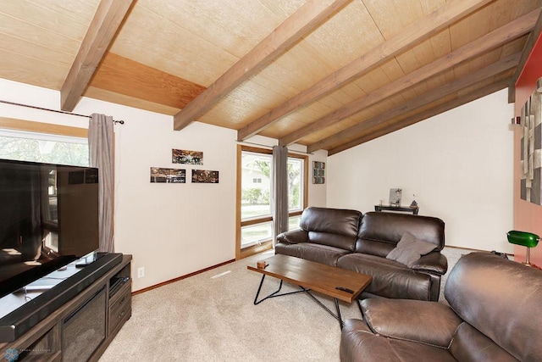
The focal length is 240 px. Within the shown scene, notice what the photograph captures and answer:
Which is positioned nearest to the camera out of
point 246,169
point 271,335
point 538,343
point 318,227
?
point 538,343

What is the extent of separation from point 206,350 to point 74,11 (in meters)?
2.61

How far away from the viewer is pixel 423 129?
17.0 ft

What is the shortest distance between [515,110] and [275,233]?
4451 millimetres

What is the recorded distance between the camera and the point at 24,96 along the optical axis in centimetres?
213

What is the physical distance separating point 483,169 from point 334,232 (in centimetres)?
346

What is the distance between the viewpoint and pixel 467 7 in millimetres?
1924

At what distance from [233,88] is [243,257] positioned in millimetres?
2955

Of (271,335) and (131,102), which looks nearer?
(271,335)

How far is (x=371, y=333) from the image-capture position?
1.40 metres

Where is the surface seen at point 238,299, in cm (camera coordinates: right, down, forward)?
(-37, 136, 271)

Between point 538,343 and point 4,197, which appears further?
point 4,197

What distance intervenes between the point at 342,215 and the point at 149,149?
2.82 m

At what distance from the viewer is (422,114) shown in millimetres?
4953

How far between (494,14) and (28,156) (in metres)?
4.71

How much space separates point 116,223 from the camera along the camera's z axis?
8.82 ft

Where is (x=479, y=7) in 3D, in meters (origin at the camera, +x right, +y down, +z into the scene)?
(1.69, -1.41, 1.92)

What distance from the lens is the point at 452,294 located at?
4.90ft

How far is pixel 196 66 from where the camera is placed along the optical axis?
2.26 metres

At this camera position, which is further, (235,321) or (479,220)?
(479,220)

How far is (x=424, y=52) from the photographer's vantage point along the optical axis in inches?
106

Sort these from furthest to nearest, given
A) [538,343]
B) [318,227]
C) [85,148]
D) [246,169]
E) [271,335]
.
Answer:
[246,169] → [318,227] → [85,148] → [271,335] → [538,343]

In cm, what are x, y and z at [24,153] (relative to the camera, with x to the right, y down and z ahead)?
(-229, -25, 219)
